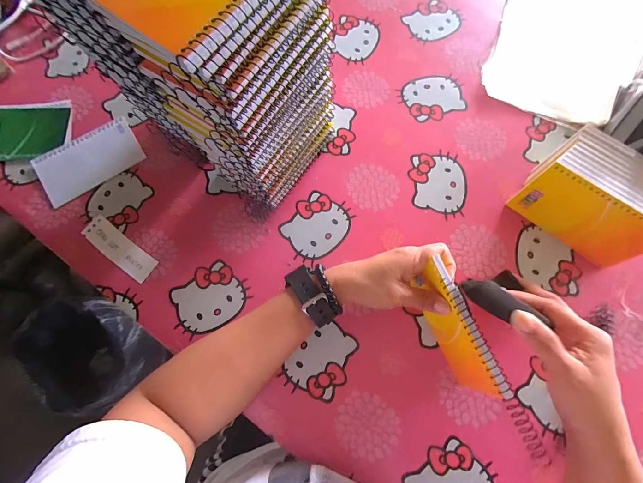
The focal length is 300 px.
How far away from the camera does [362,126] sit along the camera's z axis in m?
0.42

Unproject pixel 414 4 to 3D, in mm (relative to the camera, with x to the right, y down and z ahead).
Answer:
(146, -369, 472)

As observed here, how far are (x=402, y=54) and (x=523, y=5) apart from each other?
0.21 m

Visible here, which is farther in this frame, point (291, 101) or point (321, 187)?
point (321, 187)

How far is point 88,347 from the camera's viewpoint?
97.8cm

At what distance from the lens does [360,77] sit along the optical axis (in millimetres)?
438

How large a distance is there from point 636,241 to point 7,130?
30.83 inches

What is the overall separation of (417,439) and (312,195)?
29.7 cm

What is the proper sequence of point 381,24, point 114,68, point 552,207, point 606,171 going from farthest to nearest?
point 381,24 > point 552,207 > point 606,171 > point 114,68

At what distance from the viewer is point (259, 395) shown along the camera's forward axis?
1.069ft

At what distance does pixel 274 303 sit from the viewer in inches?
11.63

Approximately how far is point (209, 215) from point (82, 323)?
840mm

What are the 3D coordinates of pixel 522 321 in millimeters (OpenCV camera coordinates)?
(160, 64, 241)

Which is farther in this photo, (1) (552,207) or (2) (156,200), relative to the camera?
(2) (156,200)

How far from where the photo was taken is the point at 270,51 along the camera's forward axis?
214mm

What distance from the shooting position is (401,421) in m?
0.32

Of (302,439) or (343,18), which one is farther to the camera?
(343,18)

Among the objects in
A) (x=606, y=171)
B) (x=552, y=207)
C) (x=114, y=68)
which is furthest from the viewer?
(x=552, y=207)

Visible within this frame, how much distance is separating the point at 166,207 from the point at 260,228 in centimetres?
12.6

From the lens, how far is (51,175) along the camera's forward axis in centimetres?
40.1

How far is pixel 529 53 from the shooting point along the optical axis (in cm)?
44.1

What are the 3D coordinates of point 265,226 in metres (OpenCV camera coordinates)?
(-0.069, -0.019, 0.378)

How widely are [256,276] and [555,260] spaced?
357 mm
